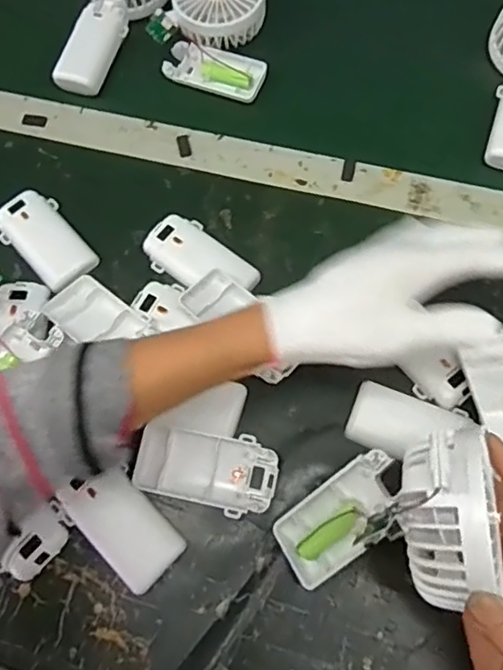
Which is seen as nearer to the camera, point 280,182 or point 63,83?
point 280,182

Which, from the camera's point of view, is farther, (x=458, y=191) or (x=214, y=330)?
(x=458, y=191)

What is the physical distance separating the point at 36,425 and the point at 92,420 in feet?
0.092

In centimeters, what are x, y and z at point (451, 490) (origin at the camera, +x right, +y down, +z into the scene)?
(9.4, 7.2, 29.0)

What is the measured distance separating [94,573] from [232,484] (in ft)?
0.346

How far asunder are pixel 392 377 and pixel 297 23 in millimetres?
546

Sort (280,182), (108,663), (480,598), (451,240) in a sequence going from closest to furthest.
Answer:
(480,598) < (451,240) < (108,663) < (280,182)

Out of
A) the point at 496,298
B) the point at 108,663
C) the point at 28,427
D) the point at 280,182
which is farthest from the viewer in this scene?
the point at 280,182

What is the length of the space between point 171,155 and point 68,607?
0.353 meters

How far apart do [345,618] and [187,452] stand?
0.145 metres

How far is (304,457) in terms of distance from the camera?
0.432 m

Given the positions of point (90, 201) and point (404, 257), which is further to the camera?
point (90, 201)

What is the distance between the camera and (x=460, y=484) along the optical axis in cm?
29.0

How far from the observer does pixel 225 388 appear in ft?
1.400

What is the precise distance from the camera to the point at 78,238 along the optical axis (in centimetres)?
49.6

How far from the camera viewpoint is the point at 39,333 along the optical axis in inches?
17.97

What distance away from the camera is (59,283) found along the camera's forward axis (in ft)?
1.557

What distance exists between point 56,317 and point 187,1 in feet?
1.088

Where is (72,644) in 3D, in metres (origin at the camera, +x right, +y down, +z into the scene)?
(-0.113, 0.193, 0.403)

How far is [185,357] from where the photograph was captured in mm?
335

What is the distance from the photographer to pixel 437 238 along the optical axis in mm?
356

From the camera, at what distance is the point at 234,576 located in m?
0.409

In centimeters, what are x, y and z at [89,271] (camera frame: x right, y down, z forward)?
(-12.9, -5.2, 48.2)
